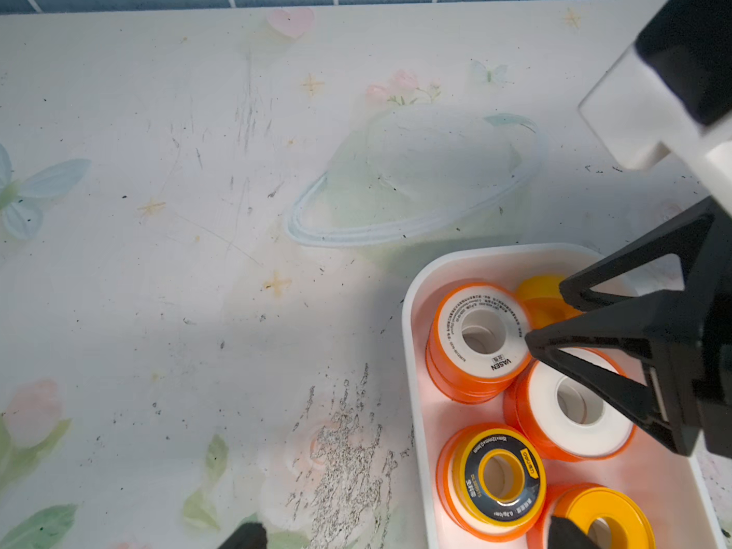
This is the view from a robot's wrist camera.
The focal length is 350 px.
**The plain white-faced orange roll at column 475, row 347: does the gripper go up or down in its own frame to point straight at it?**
Down.

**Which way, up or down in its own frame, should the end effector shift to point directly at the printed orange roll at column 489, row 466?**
Down.

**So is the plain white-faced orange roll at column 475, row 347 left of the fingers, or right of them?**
Right.

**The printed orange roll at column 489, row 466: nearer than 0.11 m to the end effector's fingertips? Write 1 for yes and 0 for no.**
0

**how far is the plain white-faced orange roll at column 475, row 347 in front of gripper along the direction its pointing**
16.0 cm.

